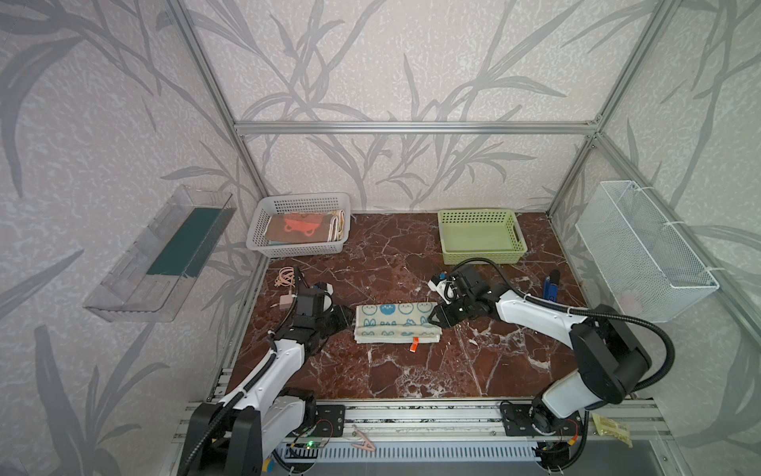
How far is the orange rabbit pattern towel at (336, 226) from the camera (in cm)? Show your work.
Endpoints: (335, 241), (338, 210)
Actual size ≈ 12.3 cm
Size in pixels = √((338 − 335)² + (241 − 210)²) = 31 px
Focal length ≈ 290 px
Distance from the camera = focal length × actual size / size in pixels = 290 × 12.3 / 31 = 115.1 cm
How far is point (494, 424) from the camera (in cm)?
76.3
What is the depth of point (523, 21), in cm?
76.6
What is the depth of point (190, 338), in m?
0.803
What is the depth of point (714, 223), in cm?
64.2
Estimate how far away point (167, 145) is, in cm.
72.7
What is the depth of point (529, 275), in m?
1.056
